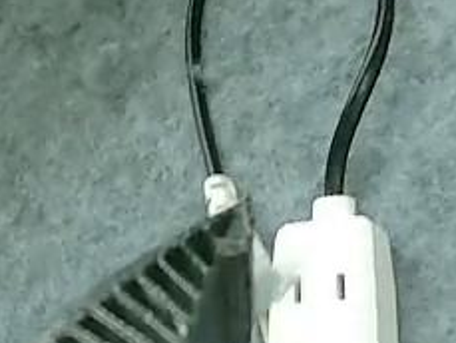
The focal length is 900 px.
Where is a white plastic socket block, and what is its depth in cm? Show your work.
Position in the image: (331, 326)
Endpoints: (269, 310), (395, 310)
Apparent span = 395 − 269 = 126 px
True span ≈ 3.2 cm
Depth = focal length × true span / apparent span = 900 × 3.2 / 126 = 22.9 cm
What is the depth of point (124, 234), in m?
0.283
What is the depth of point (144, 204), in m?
0.283
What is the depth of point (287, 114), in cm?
26.9
